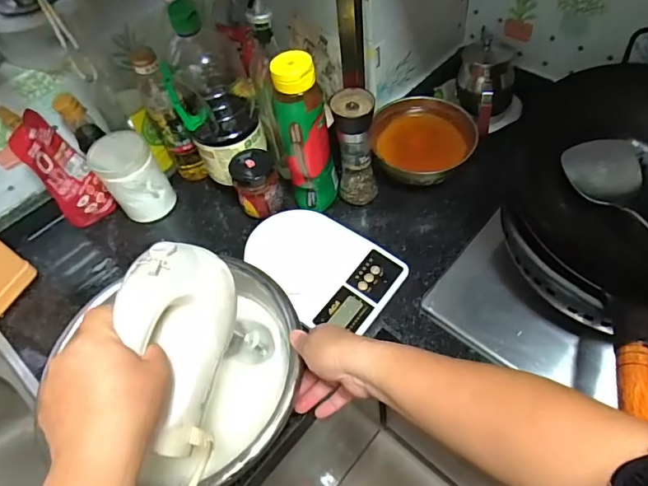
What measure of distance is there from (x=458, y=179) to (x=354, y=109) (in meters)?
0.232

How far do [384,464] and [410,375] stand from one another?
962mm

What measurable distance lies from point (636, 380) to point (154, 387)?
39.5cm

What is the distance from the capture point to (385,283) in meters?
0.633

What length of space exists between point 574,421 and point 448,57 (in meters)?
0.736

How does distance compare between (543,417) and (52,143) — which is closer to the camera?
(543,417)

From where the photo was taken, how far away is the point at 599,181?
1.952ft

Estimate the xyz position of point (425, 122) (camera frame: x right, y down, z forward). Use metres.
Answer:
(0.174, -0.206, 0.775)

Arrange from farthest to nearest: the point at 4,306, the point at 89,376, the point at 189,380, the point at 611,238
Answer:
the point at 4,306 → the point at 611,238 → the point at 189,380 → the point at 89,376

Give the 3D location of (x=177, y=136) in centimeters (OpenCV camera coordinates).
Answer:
(-22.3, -16.4, 73.3)

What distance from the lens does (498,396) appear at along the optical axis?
0.312 metres

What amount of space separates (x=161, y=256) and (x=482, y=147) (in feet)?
1.856

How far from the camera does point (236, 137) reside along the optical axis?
0.698 meters

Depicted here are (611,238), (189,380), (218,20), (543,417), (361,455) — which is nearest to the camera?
(543,417)

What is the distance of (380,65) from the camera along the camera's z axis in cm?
72.4

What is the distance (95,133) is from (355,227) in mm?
409

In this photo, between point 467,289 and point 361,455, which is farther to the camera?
point 361,455

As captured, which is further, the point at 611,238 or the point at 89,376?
the point at 611,238

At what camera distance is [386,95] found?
0.780 meters

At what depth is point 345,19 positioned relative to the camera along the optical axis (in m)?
0.565

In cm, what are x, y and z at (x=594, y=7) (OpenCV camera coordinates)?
(41.0, -35.8, 66.7)

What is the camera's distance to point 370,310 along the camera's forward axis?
615 mm

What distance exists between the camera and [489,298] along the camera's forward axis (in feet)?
1.980
